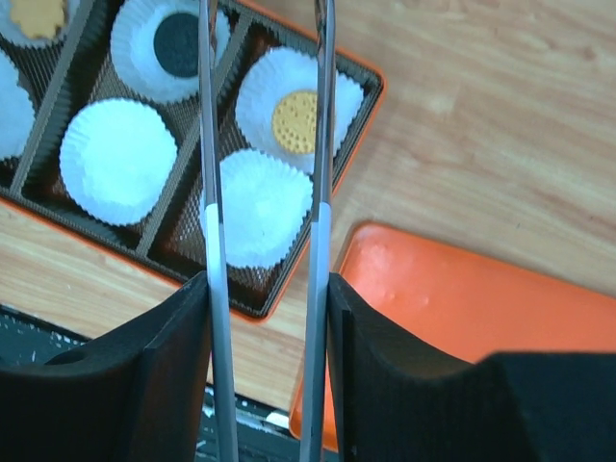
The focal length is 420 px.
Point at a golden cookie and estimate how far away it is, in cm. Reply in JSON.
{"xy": [295, 111], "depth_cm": 31.7}
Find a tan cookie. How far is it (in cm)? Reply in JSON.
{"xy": [28, 18], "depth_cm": 30.9}
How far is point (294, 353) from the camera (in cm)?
36.5
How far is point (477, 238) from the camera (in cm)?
34.2
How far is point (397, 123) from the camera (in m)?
0.329
